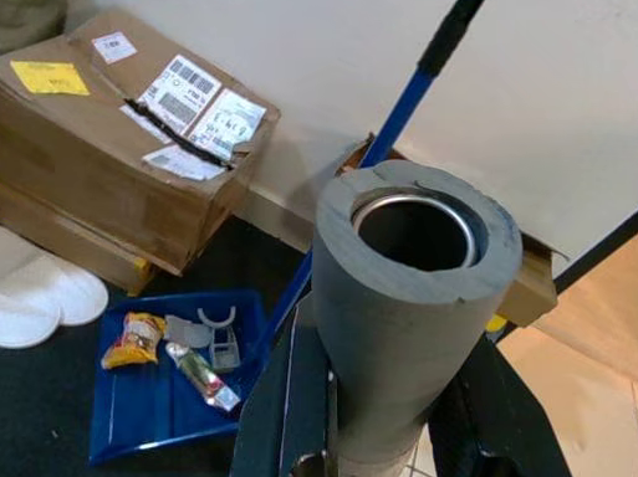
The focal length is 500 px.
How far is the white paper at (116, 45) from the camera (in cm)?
92.4
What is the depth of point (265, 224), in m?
1.137
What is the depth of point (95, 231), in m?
0.849
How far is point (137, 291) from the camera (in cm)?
91.5
